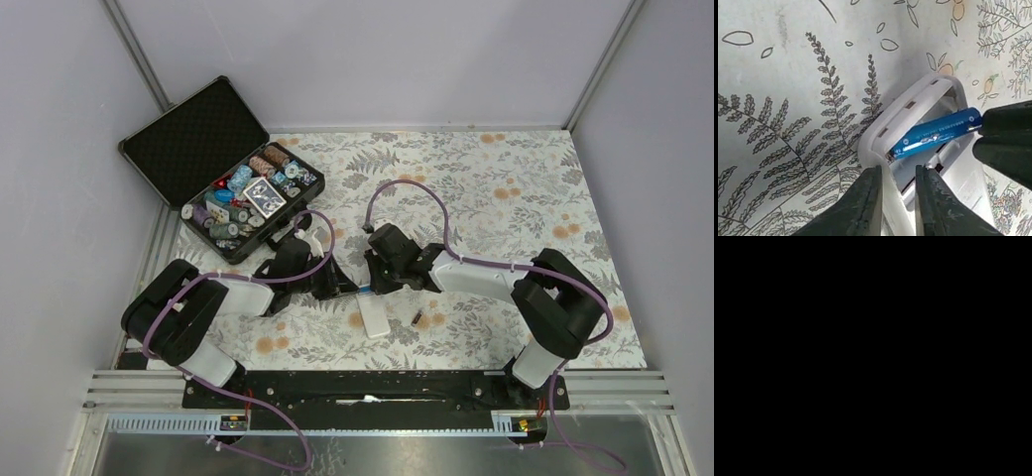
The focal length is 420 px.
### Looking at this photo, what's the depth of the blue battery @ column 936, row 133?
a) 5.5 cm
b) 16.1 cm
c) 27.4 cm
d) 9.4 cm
b

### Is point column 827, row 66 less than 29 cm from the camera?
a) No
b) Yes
b

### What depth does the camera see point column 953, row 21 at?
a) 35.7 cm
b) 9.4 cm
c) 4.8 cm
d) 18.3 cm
d

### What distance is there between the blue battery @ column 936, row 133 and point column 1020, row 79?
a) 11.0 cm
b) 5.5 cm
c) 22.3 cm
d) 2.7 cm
a

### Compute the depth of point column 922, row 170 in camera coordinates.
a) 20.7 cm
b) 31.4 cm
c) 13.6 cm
c

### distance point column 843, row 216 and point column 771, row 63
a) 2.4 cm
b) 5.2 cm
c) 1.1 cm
b

